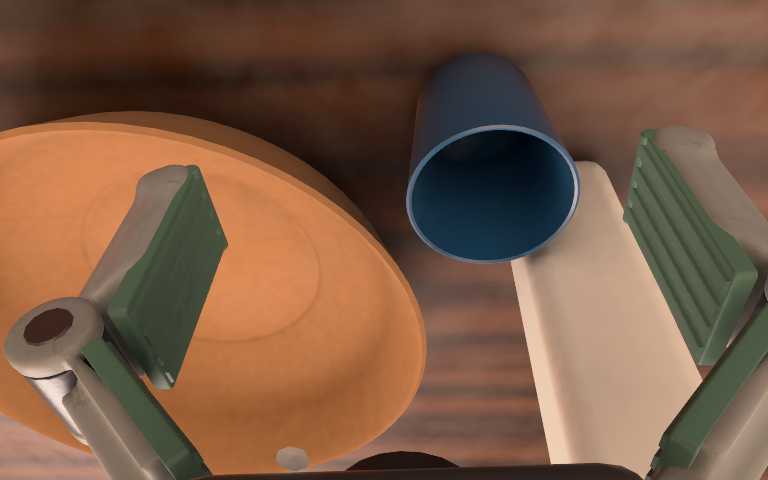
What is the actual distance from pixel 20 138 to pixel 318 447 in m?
0.244

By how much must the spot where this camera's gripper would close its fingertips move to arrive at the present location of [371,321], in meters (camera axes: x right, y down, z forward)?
(-0.015, 0.060, 0.209)

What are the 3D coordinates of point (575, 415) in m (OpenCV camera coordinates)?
(0.062, 0.056, 0.187)

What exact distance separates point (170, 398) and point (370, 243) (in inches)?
9.01

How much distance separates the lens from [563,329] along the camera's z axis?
0.695ft

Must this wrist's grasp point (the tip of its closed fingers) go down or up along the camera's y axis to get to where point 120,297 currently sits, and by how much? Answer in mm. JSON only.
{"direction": "down", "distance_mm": 22}

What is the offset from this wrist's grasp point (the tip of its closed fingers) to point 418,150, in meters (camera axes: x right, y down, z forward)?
(0.006, -0.023, 0.089)

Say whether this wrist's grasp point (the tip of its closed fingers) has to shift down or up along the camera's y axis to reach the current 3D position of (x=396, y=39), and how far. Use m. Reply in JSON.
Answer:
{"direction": "up", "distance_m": 0.078}

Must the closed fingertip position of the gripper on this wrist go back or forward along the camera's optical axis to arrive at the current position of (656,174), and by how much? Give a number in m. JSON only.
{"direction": "back", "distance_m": 0.020}

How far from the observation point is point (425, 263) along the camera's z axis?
0.348 metres

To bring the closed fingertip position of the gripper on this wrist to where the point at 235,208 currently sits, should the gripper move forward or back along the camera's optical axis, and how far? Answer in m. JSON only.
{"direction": "forward", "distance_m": 0.181}

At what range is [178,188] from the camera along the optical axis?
0.408 feet

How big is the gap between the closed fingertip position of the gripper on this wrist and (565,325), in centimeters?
10.6

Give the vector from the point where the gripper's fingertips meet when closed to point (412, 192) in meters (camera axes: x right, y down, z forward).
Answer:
(0.004, -0.007, 0.094)

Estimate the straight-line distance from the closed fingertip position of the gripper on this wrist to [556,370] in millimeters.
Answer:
103

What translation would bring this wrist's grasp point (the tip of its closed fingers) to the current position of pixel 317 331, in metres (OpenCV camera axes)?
(-0.050, 0.070, 0.234)

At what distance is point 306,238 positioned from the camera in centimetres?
32.9

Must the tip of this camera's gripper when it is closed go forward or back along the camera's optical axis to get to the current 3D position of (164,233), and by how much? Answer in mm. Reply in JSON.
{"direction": "back", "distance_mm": 21}

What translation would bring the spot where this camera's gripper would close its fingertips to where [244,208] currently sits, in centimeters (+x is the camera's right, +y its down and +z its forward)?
(-8.3, -0.5, 18.1)

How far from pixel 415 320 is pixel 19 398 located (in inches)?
9.69
